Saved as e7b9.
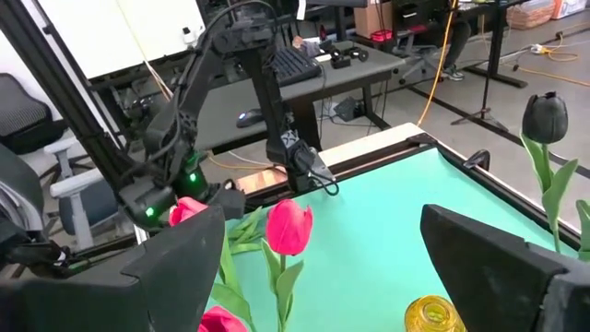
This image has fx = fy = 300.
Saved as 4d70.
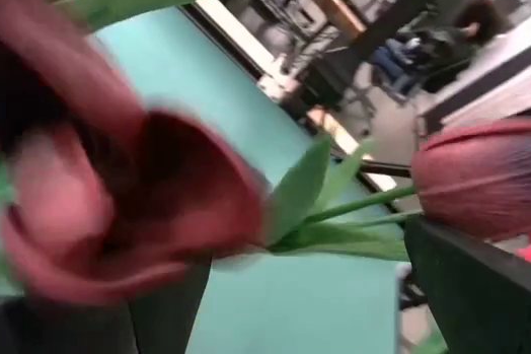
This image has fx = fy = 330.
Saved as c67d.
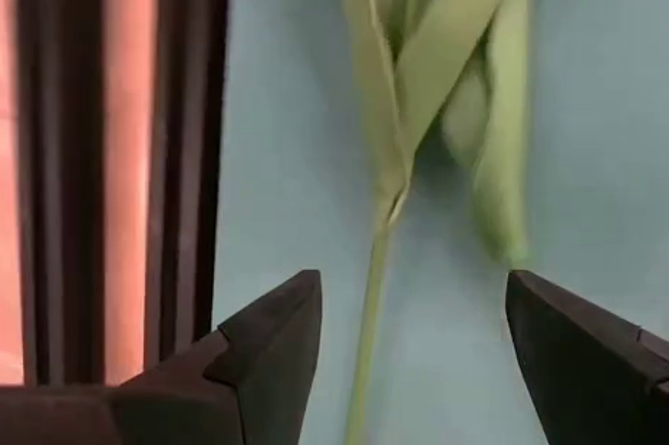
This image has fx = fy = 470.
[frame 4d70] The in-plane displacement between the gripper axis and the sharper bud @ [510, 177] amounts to 5.3 centimetres right and 2.4 centimetres up.
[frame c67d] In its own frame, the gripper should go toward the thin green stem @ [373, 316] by 1.1 centimetres left and 2.9 centimetres down.
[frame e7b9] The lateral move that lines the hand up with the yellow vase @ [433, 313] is 15.1 centimetres right.
